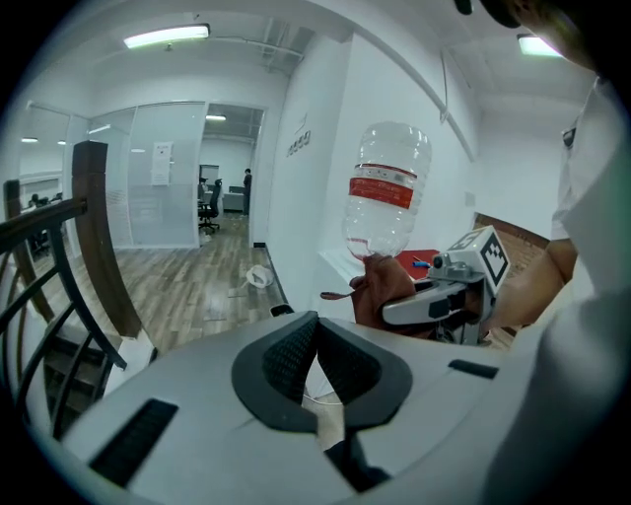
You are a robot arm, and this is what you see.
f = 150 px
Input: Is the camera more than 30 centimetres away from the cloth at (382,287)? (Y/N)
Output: N
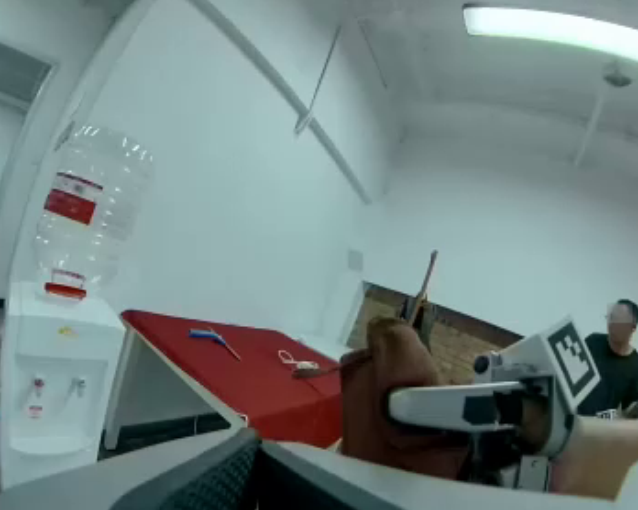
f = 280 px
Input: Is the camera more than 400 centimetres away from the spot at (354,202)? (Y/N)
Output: N
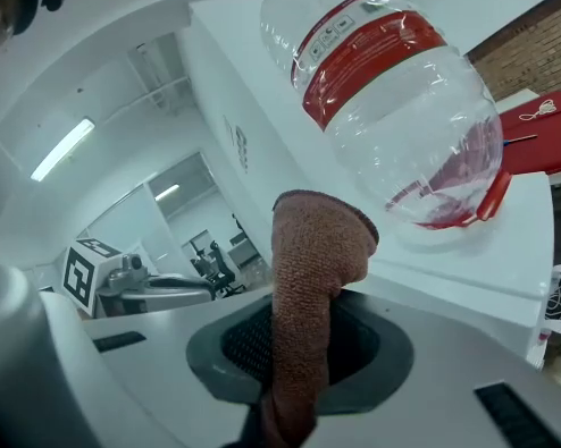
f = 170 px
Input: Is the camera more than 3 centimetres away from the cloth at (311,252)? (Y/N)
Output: Y
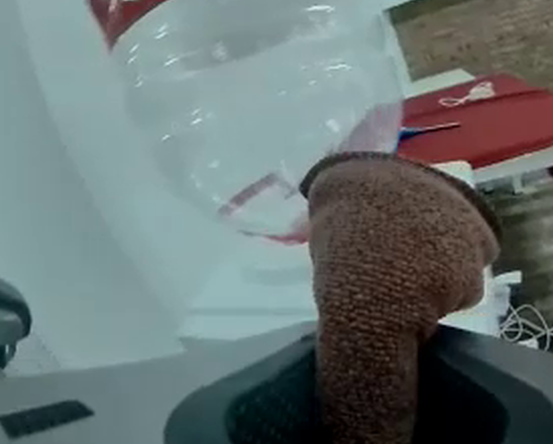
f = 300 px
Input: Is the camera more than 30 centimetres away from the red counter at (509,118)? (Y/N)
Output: Y
